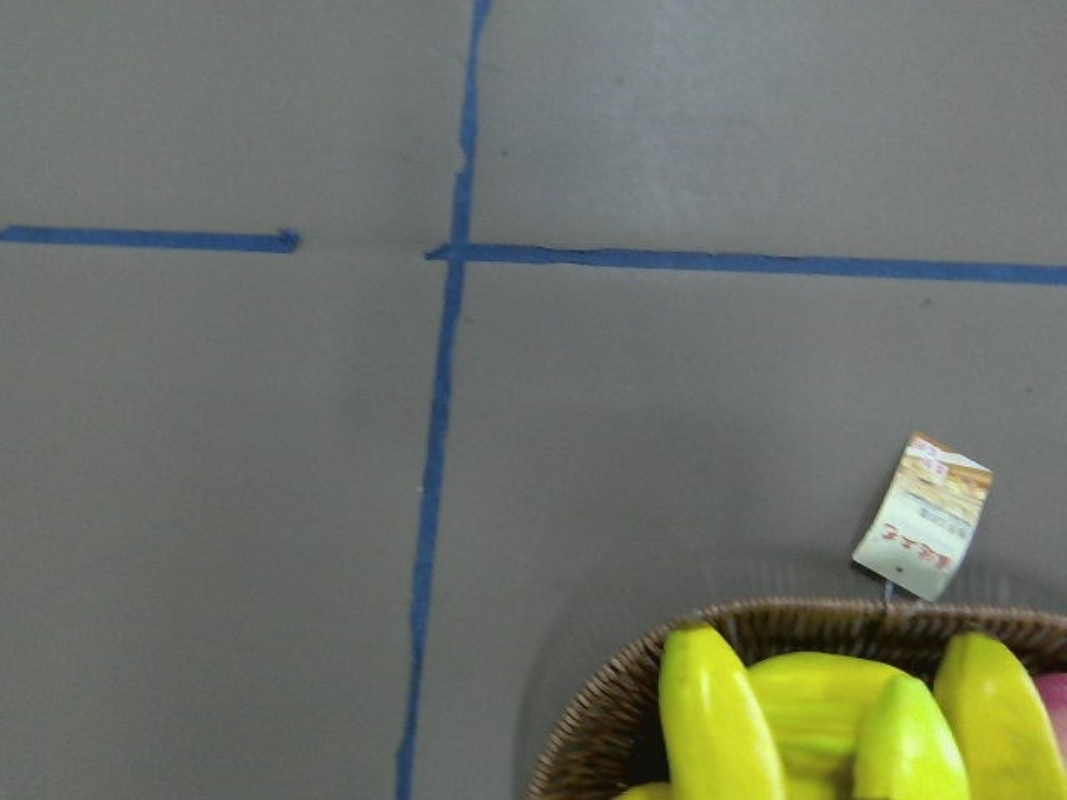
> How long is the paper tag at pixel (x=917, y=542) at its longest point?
~2.8 in
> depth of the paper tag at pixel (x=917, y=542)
~14.3 in
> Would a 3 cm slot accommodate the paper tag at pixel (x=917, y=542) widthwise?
No
